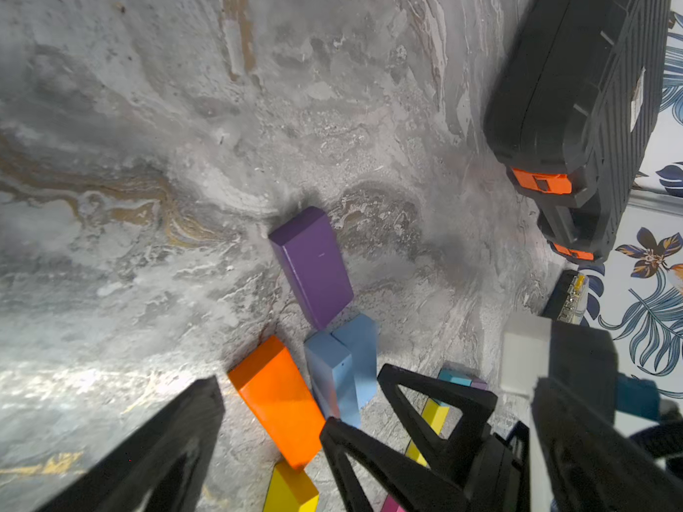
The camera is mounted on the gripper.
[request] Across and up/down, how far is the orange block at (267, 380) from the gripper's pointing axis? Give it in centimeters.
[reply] Left 5.6 centimeters and down 6.0 centimeters.
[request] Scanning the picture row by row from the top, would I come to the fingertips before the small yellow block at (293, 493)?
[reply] Yes.
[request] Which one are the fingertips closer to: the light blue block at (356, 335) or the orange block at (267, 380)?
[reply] The orange block.
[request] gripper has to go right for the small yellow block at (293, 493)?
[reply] No.
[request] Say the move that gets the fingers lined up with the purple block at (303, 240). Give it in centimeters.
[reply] Left 3.6 centimeters and up 0.2 centimeters.
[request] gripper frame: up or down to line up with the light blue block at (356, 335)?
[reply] Down.
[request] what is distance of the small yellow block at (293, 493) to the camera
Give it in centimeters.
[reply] 19.1 centimeters.
